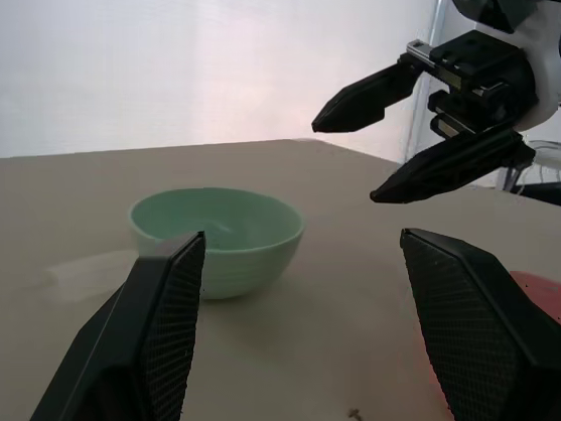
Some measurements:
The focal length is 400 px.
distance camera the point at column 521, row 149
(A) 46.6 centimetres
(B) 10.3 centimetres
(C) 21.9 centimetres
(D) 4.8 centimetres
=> (C)
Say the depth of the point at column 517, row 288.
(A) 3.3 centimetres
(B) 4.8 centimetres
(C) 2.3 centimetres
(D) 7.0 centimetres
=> (D)
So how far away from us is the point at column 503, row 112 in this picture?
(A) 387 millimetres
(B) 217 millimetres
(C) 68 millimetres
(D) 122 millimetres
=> (B)
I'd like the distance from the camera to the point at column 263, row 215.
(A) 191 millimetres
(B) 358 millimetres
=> (B)
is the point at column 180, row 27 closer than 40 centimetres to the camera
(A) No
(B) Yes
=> (A)
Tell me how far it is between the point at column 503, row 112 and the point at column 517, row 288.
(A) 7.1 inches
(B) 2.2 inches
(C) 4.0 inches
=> (A)
